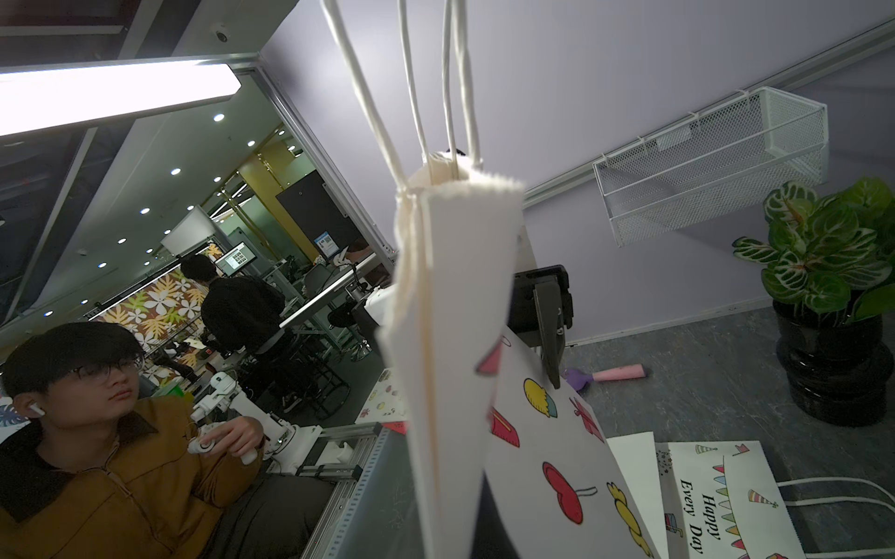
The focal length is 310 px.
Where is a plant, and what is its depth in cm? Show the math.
Position in the image: (812, 270)
Edge pixels: (811, 189), (819, 326)
Size in the image = √((819 - 811)² + (326 - 189)²) = 137 px
Real size ≈ 16.3 cm
Distance from the camera = focal length × real size / size in the image = 310 × 16.3 / 137 = 36.9 cm
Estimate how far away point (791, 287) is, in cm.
36.8
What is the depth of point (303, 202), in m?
0.927
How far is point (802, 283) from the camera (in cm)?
36.3
